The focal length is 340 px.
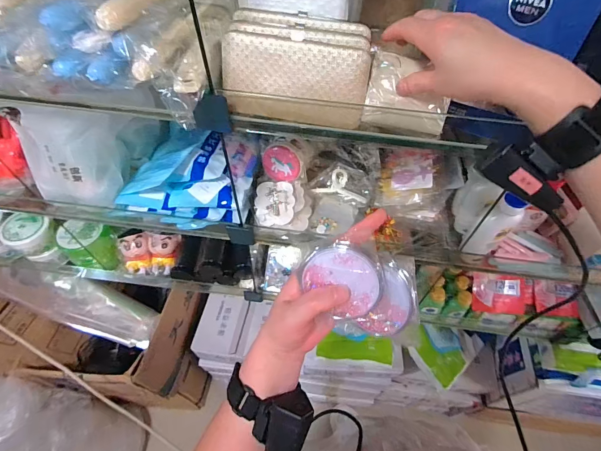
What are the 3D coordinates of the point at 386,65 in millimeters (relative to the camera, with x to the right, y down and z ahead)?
(89, -164, 342)

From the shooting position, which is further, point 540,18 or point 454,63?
point 540,18

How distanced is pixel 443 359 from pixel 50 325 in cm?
102.0

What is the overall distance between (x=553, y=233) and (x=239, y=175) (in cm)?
54.2

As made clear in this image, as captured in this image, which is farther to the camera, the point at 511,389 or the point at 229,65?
the point at 511,389

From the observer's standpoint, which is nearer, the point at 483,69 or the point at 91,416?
the point at 483,69

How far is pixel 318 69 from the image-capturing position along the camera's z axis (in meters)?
0.348

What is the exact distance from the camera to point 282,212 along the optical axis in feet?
1.914

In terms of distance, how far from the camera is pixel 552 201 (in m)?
0.267

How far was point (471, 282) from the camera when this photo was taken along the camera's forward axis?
713 millimetres

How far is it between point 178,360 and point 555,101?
1086mm

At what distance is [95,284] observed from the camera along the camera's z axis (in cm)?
96.4

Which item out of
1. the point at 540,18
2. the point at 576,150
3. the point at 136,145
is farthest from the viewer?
the point at 136,145

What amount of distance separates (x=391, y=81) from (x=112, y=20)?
27.0cm

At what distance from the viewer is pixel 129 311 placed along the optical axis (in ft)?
3.161

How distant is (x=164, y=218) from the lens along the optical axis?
610 mm

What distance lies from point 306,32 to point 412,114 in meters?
0.139

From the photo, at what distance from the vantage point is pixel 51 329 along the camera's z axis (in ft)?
2.958

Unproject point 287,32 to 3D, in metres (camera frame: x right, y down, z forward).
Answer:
(-0.012, -0.202, 0.355)

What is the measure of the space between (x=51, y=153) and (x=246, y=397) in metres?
0.431

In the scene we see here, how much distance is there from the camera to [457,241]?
0.584 metres

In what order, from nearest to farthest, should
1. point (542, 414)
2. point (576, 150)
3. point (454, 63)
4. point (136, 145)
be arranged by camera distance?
1. point (576, 150)
2. point (454, 63)
3. point (136, 145)
4. point (542, 414)

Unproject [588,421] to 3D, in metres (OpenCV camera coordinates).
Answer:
(0.823, 0.556, 0.936)
